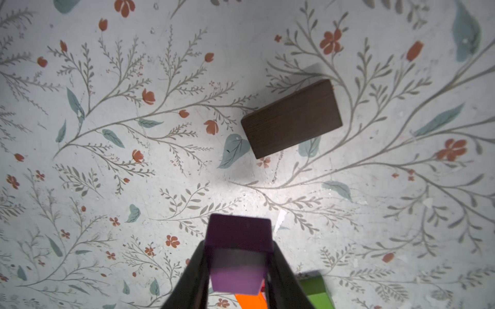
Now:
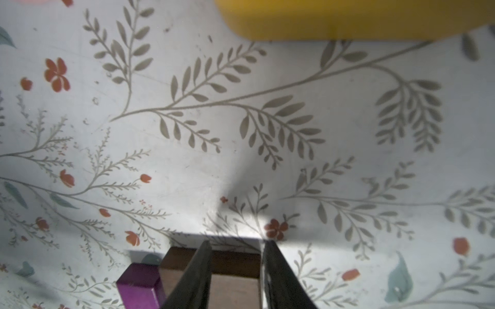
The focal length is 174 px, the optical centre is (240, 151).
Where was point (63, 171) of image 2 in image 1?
[144, 91]
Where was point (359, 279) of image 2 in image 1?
[425, 51]
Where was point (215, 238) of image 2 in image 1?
[280, 84]
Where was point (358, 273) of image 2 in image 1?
[421, 45]
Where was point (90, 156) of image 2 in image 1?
[161, 62]
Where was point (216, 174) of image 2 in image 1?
[265, 16]
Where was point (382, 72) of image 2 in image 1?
out of view
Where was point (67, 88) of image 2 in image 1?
[133, 8]
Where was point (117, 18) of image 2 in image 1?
out of view
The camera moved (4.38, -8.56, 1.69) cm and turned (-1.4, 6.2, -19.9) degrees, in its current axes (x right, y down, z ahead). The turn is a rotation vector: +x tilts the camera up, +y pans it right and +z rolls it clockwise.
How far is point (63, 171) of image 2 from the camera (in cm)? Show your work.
In image 1: (144, 91)
Lens distortion: small
With the camera's turn undone = (144, 91) rotated by (1.4, -6.2, 19.9) degrees = (147, 48)
Disparity in y = 48 − 171 = -123 px
Pixels from centre = 48 − 151 = -103 px
Depth = (focal length × move down − pixels from centre × move ahead) / disparity = (174 × (-8.56) − (-103) × 1.69) / (-123) = (-1489.44 − (-174.07)) / (-123) = -1315.37 / (-123) = 10.7 cm
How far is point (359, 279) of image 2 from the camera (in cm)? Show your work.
In image 1: (425, 51)
Lens distortion: small, but non-square pixels can throw off triangulation
Depth by eye ≈ 9.6 cm
